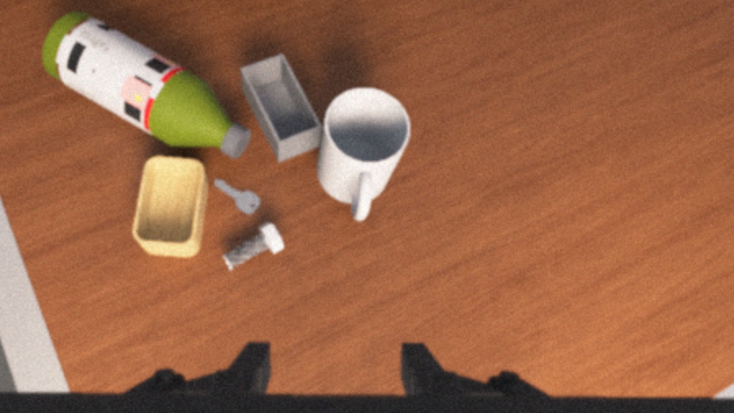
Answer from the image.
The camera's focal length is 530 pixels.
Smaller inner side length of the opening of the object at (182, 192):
47 mm
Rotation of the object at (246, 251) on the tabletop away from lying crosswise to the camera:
34 degrees
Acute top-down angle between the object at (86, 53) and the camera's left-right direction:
29 degrees
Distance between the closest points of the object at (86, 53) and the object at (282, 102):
17 mm
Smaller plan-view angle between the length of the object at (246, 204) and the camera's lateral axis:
33 degrees
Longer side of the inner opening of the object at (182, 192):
76 mm
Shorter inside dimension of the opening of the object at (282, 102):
39 mm
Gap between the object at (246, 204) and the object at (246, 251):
20 mm
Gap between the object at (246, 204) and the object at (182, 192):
6 mm
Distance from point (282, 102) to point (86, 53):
184 mm
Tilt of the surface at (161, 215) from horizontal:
0 degrees
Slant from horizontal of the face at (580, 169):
0 degrees
